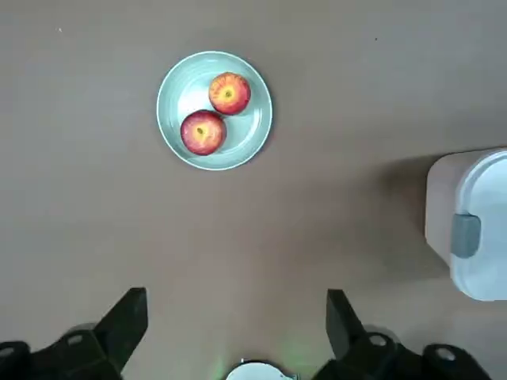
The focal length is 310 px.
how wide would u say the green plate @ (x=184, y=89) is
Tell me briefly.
About 7.8 inches.

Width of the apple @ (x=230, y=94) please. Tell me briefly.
2.6 inches, roughly.

